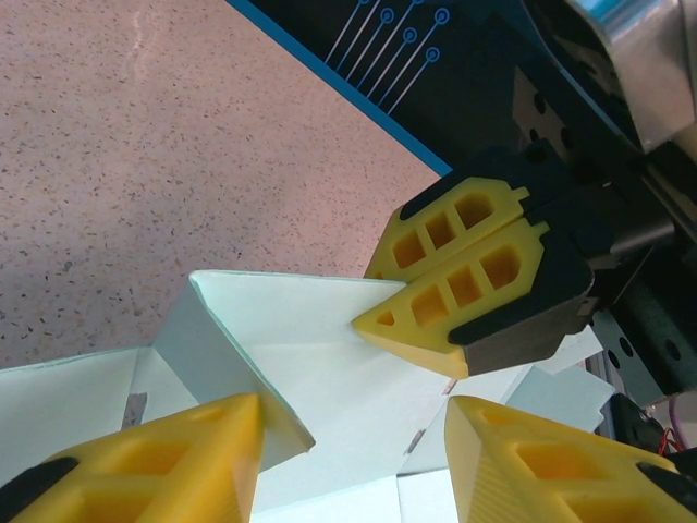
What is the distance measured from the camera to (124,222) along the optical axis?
0.26 meters

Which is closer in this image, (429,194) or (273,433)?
(273,433)

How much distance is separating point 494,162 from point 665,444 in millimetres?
488

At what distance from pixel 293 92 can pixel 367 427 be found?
0.39 m

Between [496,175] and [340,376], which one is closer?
[496,175]

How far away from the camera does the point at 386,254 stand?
0.453 ft

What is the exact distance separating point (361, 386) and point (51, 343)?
15.2 centimetres

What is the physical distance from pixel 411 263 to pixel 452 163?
1.620ft

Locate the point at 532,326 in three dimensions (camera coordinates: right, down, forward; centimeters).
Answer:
(4.9, 1.7, 11.2)

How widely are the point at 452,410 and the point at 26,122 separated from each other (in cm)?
31.1

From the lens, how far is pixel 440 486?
10.14 inches

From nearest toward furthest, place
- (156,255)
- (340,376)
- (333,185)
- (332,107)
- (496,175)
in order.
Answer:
1. (496,175)
2. (340,376)
3. (156,255)
4. (333,185)
5. (332,107)

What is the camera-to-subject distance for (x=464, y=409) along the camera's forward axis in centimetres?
8.1

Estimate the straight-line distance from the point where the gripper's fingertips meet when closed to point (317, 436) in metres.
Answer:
0.09

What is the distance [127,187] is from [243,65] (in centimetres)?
23.1

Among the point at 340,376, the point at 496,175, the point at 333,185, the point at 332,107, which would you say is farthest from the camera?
the point at 332,107

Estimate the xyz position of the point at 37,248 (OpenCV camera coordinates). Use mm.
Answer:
(-166, -6, 224)

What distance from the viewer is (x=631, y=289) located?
12.3 cm

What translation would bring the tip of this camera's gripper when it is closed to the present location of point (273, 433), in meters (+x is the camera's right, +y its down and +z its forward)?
(-0.017, 0.002, -0.004)

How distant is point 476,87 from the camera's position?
53.2cm

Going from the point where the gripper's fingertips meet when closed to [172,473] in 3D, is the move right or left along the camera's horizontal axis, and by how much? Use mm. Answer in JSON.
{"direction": "left", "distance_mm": 27}

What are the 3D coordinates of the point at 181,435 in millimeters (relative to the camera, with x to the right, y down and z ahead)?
(-28, 30, 71)

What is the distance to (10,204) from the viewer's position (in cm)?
23.1

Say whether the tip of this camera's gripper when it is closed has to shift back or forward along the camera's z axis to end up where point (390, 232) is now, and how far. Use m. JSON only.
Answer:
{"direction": "forward", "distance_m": 0.046}

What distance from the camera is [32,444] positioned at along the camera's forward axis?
98mm

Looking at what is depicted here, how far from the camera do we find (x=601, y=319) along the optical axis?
5.59 inches
